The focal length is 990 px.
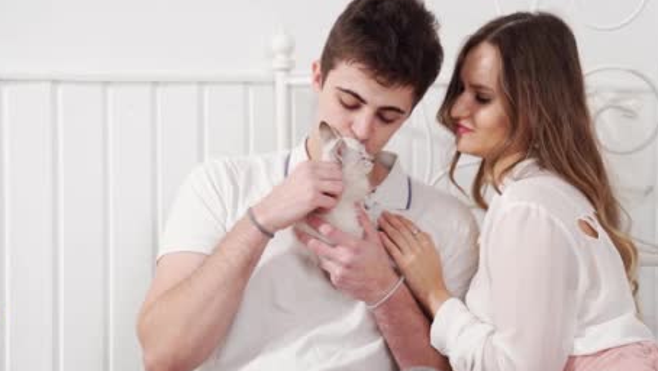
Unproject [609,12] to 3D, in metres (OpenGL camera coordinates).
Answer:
(0.65, 0.40, -2.28)

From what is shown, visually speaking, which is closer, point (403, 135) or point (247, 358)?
point (247, 358)

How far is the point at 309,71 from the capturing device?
2071 millimetres

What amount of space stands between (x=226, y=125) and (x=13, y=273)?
490 mm

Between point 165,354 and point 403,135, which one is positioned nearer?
point 165,354

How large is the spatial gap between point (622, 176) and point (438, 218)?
0.84 meters

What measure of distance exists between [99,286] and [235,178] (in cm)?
49

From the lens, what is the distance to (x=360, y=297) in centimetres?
144

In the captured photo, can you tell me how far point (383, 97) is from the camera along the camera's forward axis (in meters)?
1.46

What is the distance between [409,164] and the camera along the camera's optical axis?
2096 millimetres

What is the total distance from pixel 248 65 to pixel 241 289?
2.53ft

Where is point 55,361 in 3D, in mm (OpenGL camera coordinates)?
(-514, -332, -1875)

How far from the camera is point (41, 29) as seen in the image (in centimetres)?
192

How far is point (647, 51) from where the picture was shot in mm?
2313

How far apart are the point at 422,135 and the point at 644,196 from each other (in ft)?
1.86

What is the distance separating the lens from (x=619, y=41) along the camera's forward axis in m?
2.29

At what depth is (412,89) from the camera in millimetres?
1497

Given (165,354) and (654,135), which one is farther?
(654,135)

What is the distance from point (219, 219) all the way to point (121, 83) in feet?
1.73

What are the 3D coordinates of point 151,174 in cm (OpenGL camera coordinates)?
(-34, 2, -192)

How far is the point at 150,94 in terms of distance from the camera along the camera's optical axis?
1926 mm
